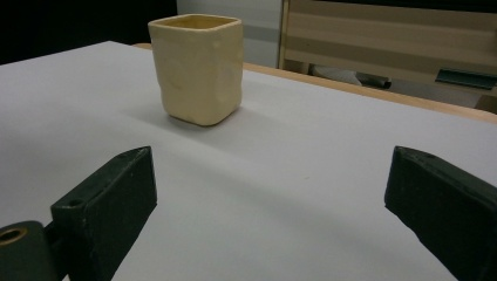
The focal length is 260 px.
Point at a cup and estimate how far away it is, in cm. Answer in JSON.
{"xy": [197, 40], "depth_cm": 24.2}
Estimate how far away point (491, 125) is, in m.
0.318
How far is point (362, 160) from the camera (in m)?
0.259
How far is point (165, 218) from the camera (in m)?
0.196
